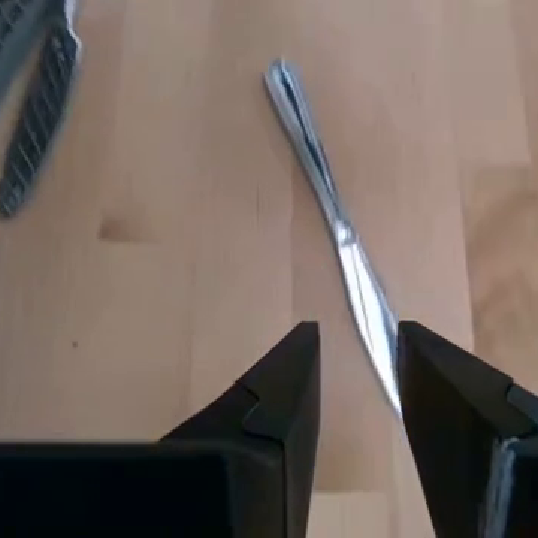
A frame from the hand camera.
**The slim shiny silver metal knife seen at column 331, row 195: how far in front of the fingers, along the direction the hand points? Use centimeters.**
Estimated 15.8 centimeters.

